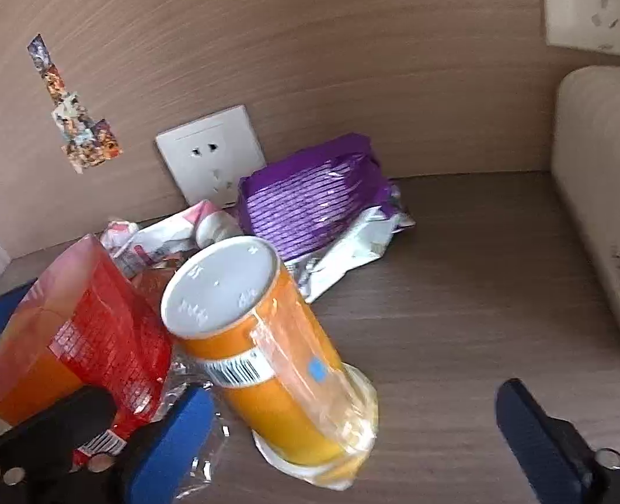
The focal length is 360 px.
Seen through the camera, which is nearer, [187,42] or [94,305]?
[94,305]

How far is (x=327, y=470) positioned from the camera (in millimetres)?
124

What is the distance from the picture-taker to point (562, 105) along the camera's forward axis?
0.167 meters

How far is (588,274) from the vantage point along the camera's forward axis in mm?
152

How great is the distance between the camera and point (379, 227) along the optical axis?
184mm

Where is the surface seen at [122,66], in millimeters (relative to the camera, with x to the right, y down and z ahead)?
(-159, -157, 241)

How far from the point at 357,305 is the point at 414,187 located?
11.3 centimetres

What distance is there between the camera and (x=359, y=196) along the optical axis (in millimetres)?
187

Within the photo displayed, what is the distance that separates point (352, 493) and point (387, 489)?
0.014m

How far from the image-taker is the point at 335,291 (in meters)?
0.201

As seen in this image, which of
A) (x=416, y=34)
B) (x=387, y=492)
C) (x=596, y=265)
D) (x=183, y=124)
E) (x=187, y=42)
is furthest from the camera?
(x=183, y=124)

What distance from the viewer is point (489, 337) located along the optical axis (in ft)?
0.488

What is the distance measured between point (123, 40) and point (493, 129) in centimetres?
29.1

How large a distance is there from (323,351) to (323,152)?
12.5 centimetres

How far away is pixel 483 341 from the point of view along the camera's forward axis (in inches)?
5.83

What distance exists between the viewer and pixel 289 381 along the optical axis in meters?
0.093

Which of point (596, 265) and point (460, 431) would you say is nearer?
point (460, 431)

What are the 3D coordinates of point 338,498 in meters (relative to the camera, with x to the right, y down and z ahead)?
(0.009, 0.096, 0.116)

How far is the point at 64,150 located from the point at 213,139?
0.660 ft

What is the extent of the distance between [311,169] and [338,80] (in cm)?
8.0

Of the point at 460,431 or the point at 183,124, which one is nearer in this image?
the point at 460,431

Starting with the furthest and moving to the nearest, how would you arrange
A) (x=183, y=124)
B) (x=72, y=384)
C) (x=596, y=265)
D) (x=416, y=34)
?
(x=183, y=124) > (x=416, y=34) > (x=596, y=265) > (x=72, y=384)

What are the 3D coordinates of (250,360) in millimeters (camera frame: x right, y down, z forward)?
(-15, 26, 86)
